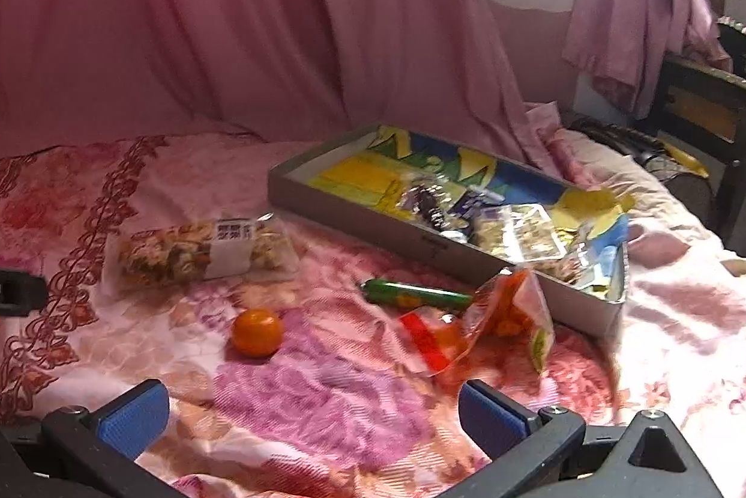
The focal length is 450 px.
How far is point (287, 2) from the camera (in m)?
0.625
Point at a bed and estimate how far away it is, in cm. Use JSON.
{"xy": [344, 402], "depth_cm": 25.9}
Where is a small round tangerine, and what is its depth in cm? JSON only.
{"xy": [256, 333], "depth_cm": 28.2}
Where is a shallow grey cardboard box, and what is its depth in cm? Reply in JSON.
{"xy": [344, 206], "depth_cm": 40.3}
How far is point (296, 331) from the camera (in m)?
0.305
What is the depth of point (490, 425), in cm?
11.0
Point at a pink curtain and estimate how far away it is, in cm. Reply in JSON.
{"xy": [188, 11], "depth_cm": 56.5}
